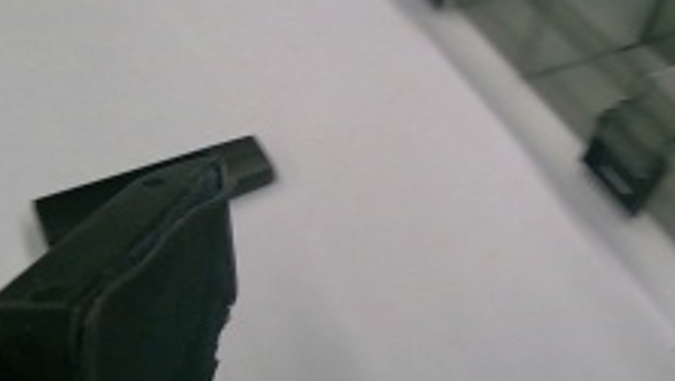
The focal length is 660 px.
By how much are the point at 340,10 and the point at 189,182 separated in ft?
0.618

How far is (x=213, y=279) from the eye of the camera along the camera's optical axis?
9.2 cm

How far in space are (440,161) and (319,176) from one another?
0.130 ft

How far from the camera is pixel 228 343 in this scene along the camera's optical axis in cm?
17.3

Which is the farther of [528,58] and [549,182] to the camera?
[528,58]

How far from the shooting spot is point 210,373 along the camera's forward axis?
94 millimetres

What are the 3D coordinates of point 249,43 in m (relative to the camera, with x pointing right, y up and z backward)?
(-0.031, 0.054, -0.245)

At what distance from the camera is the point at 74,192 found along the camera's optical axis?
0.193 meters

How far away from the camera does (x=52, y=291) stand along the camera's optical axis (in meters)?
0.067

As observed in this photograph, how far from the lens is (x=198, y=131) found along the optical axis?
217 millimetres

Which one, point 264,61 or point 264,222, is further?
point 264,61

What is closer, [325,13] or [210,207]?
[210,207]

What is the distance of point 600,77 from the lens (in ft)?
0.643

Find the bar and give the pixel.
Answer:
(240, 164)

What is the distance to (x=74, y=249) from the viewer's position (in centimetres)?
7.4

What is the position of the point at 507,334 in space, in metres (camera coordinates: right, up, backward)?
(0.046, -0.039, -0.175)

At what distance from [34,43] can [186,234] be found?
187 millimetres

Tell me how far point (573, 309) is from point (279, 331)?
80 mm
